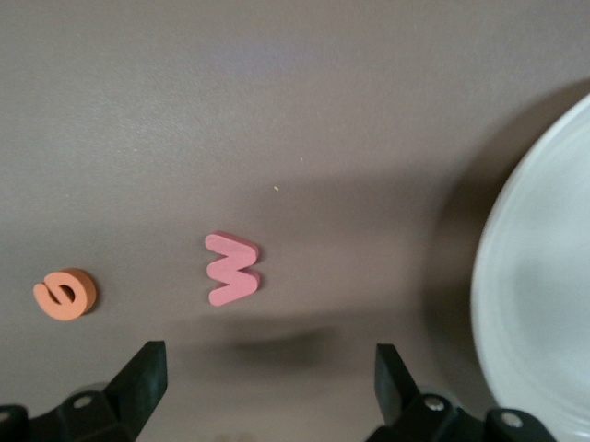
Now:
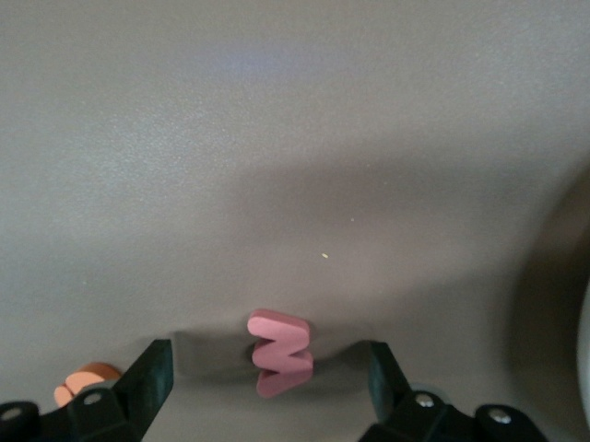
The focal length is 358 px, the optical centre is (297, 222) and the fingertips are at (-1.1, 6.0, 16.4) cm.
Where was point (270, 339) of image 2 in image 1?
[223, 254]
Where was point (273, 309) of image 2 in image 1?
[228, 232]
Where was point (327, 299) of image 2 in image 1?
[275, 226]
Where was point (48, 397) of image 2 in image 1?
[28, 295]
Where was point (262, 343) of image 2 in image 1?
[216, 258]
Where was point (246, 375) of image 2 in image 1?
[201, 283]
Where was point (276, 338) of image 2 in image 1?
[228, 254]
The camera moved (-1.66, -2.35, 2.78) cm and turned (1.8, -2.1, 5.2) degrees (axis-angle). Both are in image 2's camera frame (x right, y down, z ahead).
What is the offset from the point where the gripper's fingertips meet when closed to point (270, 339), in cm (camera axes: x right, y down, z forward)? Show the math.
Match in image 1: (223, 254)
Lens distortion: small
Without the rotation = (223, 254) rotated by (-1.8, 2.1, -5.2) degrees = (240, 271)
Parallax in y = 271 - 339 = -68 px
Pixels from centre = 271 - 222 = 49 px
Depth = (focal length · move down - pixels from centre · move ahead) / parallax = (358 · (-2.35) - 49 · 2.78) / (-68) = (-841.3 - 136.22) / (-68) = -977.52 / (-68) = 14.4 cm
Right of the camera = (x - centre x) · depth / focal length = (270 - 297) · 14.4 / 358 = -1.1 cm
Down from the camera = (y - centre y) · depth / focal length = (339 - 222) · 14.4 / 358 = 4.7 cm
From the fingertips = (right, down, depth) - fingertips = (-1.1, 4.7, 14.4) - (-1.1, 6.0, 16.4) = (0.0, -1.3, -2.0) cm
If I closed now, would that point be between the fingertips? maybe
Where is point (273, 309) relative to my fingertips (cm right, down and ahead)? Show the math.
Match in image 1: (228, 232)
Lens distortion: small
Without the rotation = (228, 232) rotated by (-1.8, 2.1, -5.2) degrees = (243, 249)
Parallax in y = 249 - 309 = -60 px
Pixels from centre = 249 - 222 = 27 px
Depth = (focal length · move down - pixels from centre · move ahead) / parallax = (358 · (-2.35) - 27 · 2.78) / (-60) = (-841.3 - 75.06) / (-60) = -916.36 / (-60) = 15.3 cm
Right of the camera = (x - centre x) · depth / focal length = (273 - 297) · 15.3 / 358 = -1.0 cm
Down from the camera = (y - centre y) · depth / focal length = (309 - 222) · 15.3 / 358 = 3.7 cm
From the fingertips = (right, down, depth) - fingertips = (-1.0, 3.7, 15.3) - (-1.1, 6.0, 16.4) = (0.1, -2.3, -1.1) cm
If I closed now, would that point be between the fingertips? no
